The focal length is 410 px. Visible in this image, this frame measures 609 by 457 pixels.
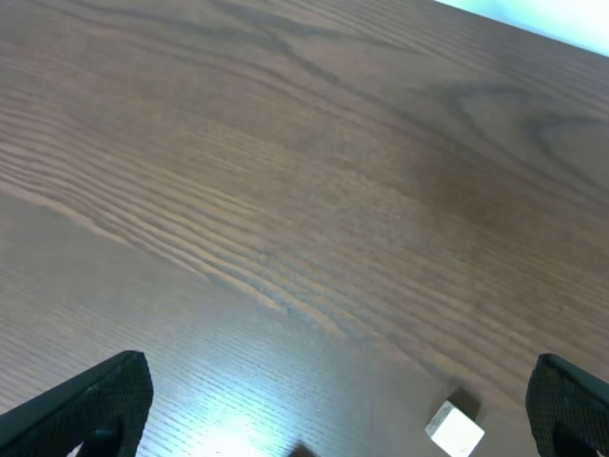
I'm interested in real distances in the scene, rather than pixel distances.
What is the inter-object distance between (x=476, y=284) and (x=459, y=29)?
0.26 metres

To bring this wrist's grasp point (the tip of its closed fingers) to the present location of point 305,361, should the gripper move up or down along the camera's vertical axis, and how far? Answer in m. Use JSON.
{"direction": "down", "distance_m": 0.082}

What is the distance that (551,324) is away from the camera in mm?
342

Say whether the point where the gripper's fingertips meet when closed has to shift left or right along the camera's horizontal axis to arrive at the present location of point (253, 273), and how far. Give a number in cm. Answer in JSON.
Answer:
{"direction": "left", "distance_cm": 5.2}

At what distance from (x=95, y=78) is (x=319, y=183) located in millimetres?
262

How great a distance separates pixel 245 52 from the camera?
43.2cm

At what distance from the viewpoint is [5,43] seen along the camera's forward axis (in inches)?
18.28

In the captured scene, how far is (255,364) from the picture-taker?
36.4 centimetres

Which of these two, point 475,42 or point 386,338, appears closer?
point 386,338

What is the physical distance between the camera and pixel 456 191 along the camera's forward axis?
1.235ft

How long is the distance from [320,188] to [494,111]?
0.19 m

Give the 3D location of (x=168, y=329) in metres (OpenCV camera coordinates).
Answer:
(-0.121, 0.090, 0.379)

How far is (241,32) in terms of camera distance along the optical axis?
438mm

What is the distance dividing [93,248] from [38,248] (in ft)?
0.18

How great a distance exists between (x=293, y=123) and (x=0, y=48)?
0.33 m

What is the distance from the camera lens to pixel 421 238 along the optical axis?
0.37m

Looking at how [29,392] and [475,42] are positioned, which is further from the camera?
[475,42]

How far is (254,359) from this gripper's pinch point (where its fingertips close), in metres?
0.29

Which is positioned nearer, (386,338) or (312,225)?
(386,338)

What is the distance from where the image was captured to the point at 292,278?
14.81 inches

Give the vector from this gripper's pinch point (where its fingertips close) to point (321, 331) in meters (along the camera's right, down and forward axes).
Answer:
(0.009, 0.057, 0.269)

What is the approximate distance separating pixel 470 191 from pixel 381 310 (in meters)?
0.14

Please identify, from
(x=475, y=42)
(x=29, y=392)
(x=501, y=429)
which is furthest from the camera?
(x=475, y=42)

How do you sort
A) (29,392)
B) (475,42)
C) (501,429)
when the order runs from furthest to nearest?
(475,42)
(29,392)
(501,429)

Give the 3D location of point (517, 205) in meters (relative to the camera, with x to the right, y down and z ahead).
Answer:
(0.197, -0.022, 0.367)

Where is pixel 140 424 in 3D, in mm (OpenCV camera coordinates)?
(-37, 44, 96)

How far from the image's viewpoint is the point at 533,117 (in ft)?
1.26
